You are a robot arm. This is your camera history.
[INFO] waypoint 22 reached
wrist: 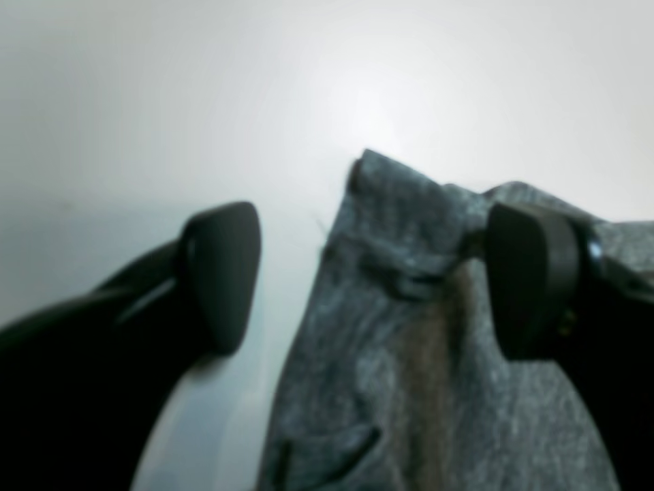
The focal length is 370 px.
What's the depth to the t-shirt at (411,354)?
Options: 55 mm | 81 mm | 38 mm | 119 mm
119 mm
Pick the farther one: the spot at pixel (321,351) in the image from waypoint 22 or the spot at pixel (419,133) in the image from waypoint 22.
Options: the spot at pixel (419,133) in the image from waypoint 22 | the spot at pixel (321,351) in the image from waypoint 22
the spot at pixel (419,133) in the image from waypoint 22
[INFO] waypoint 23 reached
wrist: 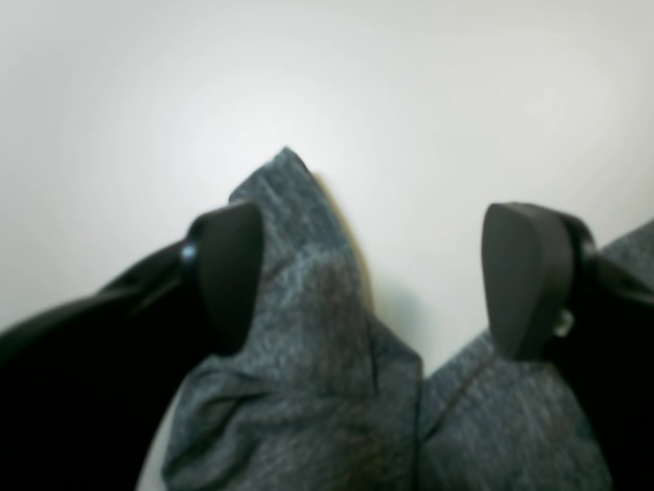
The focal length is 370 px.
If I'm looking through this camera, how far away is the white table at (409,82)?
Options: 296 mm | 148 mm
148 mm
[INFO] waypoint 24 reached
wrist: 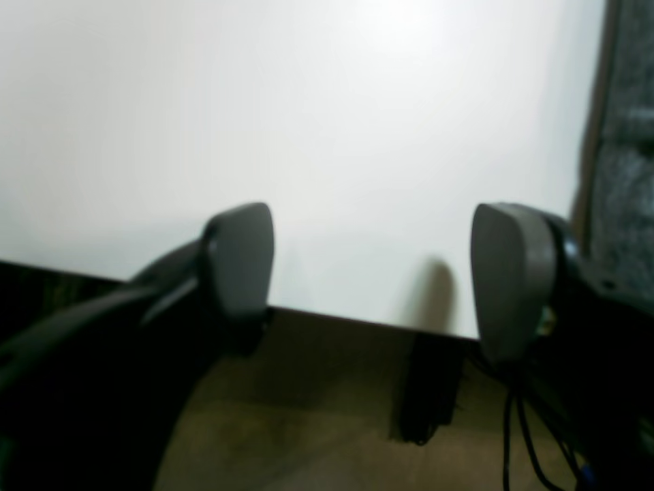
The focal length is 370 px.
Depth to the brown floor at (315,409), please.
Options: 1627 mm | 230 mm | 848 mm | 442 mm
848 mm
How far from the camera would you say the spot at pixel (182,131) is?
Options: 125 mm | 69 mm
125 mm
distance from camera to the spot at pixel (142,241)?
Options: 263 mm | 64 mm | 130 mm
130 mm
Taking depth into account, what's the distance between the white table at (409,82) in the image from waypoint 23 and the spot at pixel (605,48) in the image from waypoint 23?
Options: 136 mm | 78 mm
78 mm
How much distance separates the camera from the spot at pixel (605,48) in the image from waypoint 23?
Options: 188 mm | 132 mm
132 mm
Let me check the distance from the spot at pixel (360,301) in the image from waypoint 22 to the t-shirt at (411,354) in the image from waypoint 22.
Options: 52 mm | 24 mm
24 mm
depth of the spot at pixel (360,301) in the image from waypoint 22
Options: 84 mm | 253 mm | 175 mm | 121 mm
121 mm
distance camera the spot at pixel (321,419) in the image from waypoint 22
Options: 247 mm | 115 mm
115 mm
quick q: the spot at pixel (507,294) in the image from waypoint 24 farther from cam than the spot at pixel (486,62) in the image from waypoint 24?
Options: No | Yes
No
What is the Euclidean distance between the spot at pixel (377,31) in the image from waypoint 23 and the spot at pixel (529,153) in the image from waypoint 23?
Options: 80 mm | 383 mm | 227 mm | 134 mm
80 mm
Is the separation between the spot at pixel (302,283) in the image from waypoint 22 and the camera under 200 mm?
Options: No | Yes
Yes
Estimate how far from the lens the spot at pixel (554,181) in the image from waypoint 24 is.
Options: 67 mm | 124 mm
124 mm
